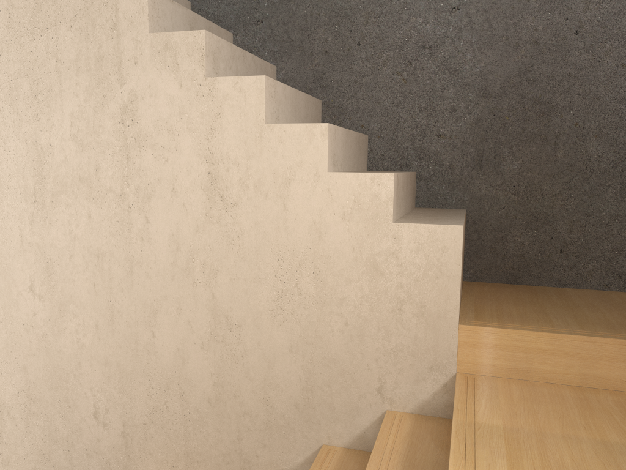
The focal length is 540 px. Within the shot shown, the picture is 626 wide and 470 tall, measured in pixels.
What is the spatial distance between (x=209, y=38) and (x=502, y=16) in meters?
1.37

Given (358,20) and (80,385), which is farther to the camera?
(358,20)

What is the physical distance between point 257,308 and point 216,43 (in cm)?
108

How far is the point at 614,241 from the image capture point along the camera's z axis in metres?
2.51

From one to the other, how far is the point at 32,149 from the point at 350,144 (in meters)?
1.41

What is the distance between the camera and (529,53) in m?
2.52

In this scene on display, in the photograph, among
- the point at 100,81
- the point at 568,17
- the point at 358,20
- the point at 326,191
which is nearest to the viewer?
the point at 326,191

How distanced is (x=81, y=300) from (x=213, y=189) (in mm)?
830

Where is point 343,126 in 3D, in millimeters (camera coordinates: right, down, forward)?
(156, -561, 2801)

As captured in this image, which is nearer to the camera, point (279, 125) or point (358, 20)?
point (279, 125)

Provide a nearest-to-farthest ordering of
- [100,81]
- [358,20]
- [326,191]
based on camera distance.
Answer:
[326,191] < [100,81] < [358,20]

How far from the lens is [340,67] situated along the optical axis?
2.77m

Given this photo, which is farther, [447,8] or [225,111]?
[447,8]

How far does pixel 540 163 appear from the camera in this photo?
2.56 metres

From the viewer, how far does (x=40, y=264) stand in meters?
2.46

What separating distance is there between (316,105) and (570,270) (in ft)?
4.80

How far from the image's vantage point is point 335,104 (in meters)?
2.80

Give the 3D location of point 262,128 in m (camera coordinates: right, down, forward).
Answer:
(-0.19, -0.41, 2.08)

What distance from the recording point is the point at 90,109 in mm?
2288

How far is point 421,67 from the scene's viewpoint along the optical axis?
2657mm

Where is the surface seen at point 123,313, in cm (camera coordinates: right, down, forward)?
(-82, 34, 236)

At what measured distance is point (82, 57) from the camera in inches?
89.4

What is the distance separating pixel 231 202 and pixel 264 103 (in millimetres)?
406
